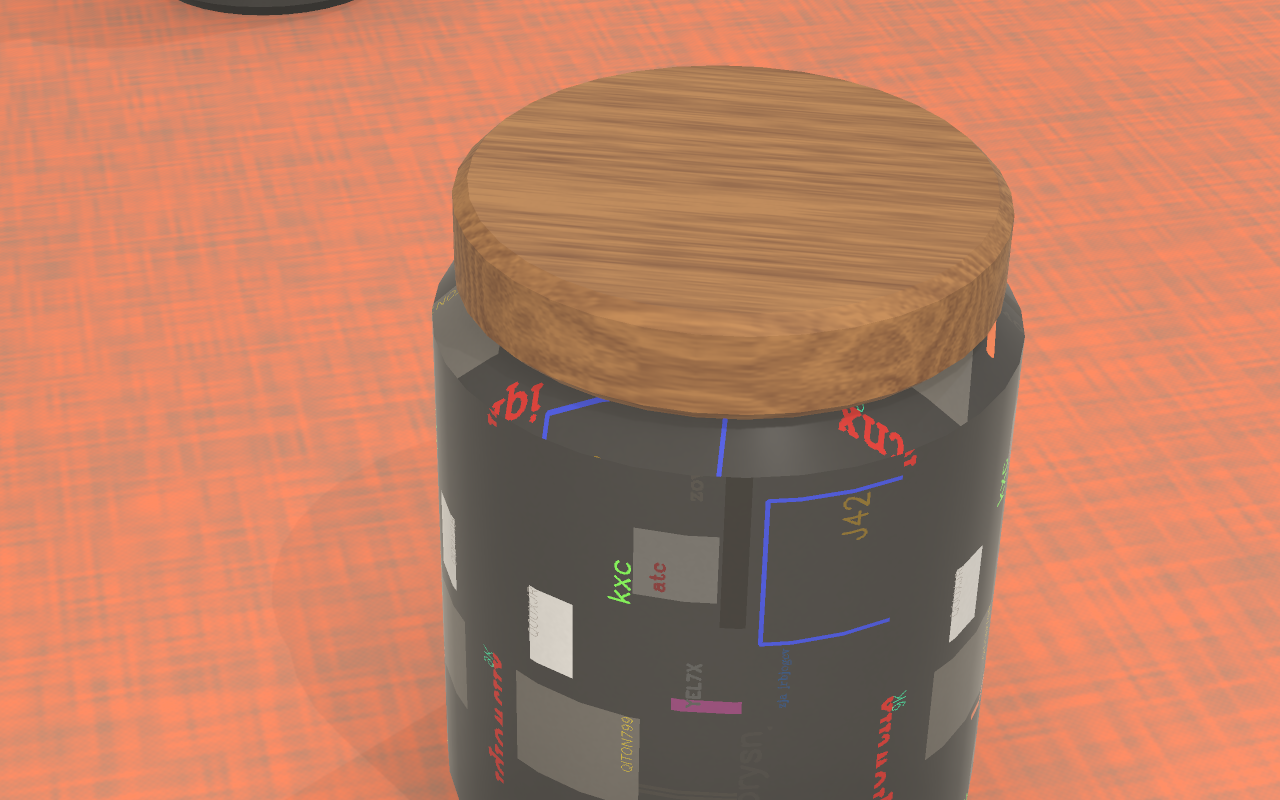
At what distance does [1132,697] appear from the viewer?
1.251 ft

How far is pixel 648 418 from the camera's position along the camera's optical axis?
0.290 m

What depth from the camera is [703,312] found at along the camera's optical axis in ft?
0.922

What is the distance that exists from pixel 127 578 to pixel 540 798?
109 millimetres

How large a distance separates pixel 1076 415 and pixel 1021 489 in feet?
0.093

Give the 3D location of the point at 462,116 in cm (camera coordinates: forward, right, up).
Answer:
(55.4, -4.1, 6.6)

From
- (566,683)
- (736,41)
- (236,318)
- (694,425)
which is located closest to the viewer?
(694,425)

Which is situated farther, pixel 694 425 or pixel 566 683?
pixel 566 683

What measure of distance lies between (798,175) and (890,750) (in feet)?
0.257

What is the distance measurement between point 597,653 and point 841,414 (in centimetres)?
4.6

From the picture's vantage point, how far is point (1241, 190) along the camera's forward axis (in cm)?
52.9

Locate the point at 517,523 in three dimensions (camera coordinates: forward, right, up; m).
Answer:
(0.305, -0.016, -0.016)

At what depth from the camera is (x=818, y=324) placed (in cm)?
28.2

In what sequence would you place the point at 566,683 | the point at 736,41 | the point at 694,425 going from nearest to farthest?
the point at 694,425 < the point at 566,683 < the point at 736,41

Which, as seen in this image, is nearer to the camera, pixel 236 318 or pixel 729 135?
pixel 729 135

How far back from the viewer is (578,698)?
12.31 inches

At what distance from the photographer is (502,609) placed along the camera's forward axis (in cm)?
31.5

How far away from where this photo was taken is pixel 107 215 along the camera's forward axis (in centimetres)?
51.1

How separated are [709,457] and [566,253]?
31 mm

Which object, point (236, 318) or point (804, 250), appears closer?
point (804, 250)

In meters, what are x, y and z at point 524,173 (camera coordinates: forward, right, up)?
(0.310, -0.015, 0.030)

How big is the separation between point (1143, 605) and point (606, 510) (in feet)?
0.463

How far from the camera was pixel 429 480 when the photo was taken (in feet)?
1.409
